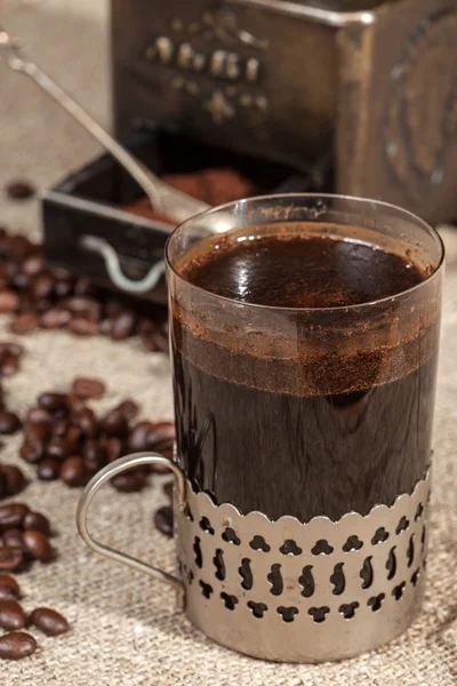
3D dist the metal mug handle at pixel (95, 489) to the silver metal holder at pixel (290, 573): 2.1in
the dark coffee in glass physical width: 2.6in
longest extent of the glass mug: 4.6in
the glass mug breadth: 3.3in
